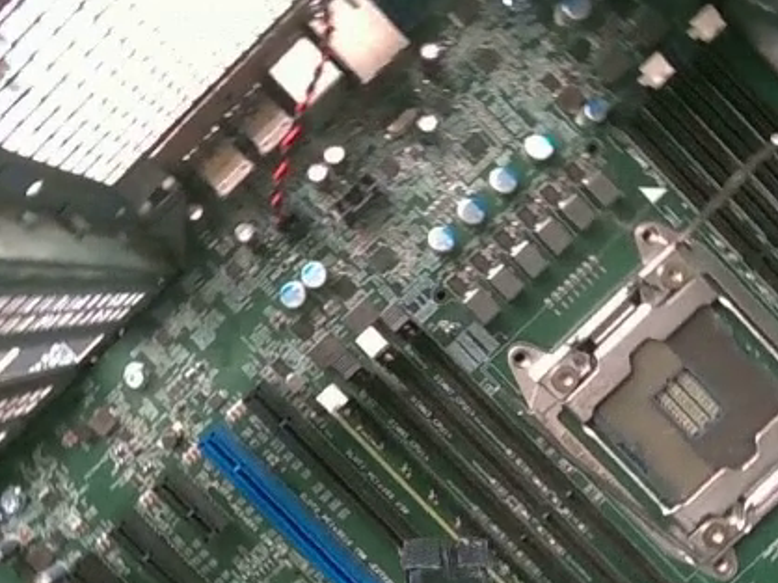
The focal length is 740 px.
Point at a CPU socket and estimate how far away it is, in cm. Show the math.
Position in the image: (682, 397)
Opposite edges: (600, 483), (774, 317)
Apparent span = sqrt((774 - 600)^2 + (483 - 317)^2) = 240 px
Actual span ≈ 7.7 cm
Depth = focal length * actual span / apparent span = 740 * 7.7 / 240 = 23.7 cm
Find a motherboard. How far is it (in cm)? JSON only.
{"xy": [581, 310], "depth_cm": 23.5}
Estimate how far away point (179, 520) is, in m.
0.24
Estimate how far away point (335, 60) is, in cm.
20.8
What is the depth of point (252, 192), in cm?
23.4
